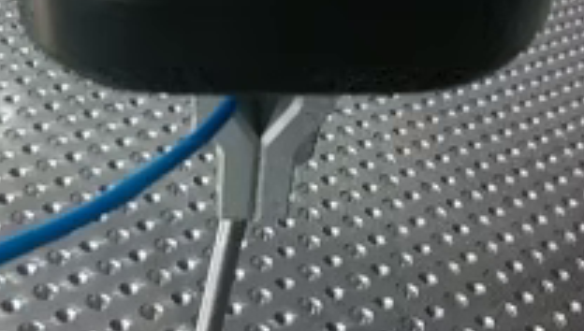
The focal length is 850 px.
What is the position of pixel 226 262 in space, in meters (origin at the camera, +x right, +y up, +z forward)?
(-0.019, -0.028, 0.241)

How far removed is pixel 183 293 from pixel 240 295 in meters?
0.02

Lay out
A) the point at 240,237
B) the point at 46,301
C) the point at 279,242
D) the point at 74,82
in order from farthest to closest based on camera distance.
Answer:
the point at 74,82 → the point at 279,242 → the point at 46,301 → the point at 240,237

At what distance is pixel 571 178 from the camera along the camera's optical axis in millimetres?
462

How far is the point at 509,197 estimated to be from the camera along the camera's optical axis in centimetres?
43.4

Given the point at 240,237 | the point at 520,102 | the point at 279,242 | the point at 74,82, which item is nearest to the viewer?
the point at 240,237

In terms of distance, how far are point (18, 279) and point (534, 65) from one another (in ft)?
1.27

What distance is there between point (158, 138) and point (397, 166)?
12.0 centimetres

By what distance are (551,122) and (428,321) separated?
0.21m

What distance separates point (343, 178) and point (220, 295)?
17.6cm

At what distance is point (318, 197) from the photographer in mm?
396

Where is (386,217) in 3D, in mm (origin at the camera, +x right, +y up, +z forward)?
(42, -24, 395)

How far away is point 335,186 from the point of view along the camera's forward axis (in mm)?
408

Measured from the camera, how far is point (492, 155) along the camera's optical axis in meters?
0.47

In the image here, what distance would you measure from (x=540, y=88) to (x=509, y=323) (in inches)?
9.20

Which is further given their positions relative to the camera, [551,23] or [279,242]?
[551,23]

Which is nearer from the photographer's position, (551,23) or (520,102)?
(520,102)

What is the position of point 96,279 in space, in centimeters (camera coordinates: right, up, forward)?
(-7.4, -4.3, 31.9)

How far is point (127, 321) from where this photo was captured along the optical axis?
305 mm

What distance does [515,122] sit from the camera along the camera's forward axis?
50.3 cm

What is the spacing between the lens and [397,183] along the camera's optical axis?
423mm

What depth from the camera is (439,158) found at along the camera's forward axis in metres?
0.45
